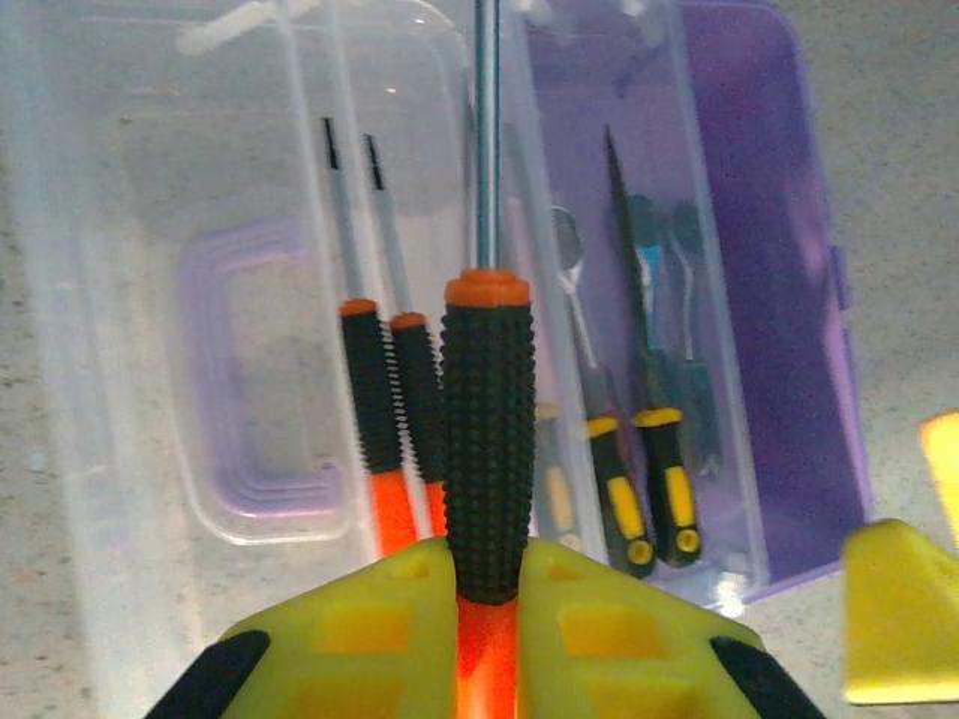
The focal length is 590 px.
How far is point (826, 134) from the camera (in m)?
0.373
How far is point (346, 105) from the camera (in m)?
0.272
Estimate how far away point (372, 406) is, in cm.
15.3
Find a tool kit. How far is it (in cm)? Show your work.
Location: (247, 180)
Endpoints: (44, 362), (827, 231)
Size in the image = sqrt((827 - 44)^2 + (362 - 231)^2) = 794 px
Real size ≈ 34.8 cm
Depth = focal length * real size / size in the image = 590 * 34.8 / 794 = 25.9 cm
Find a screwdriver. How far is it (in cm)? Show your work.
Location: (370, 366)
Endpoints: (344, 338), (384, 332)
Size in the image = sqrt((384 - 344)^2 + (338 - 332)^2) = 40 px
Real size ≈ 1.1 cm
Depth = focal length * real size / size in the image = 590 * 1.1 / 40 = 16.2 cm
